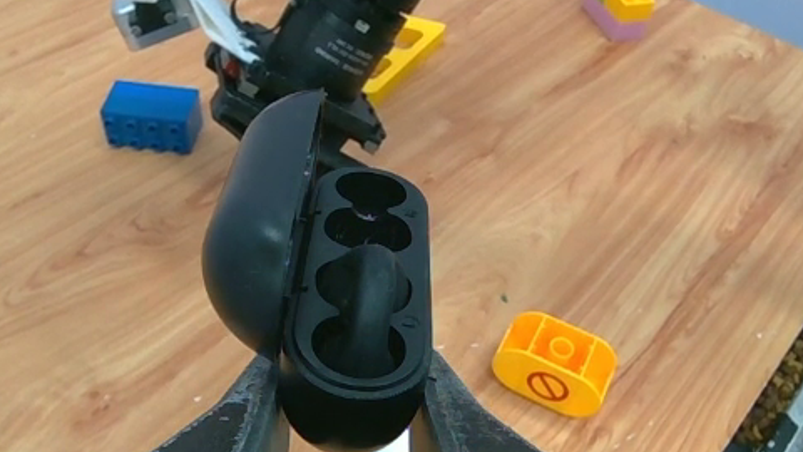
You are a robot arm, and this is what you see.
- Looking at this photo, is the black earbud charging case or the blue brick farther from where the picture was taken? Reply in plain English.
- The more distant is the blue brick.
- Width across the blue brick, please. A rough figure will do. Reply in plain English.
- About 5 cm across.
- I need the actual distance from the blue brick located at x=151, y=114 to the black earbud charging case located at x=340, y=288, not the on-screen one. A rough figure will do. Reply in plain English.
- I get 44 cm.
- Measure longest side of the blue brick. A rough figure will do. Reply in plain English.
- 7 cm or so.
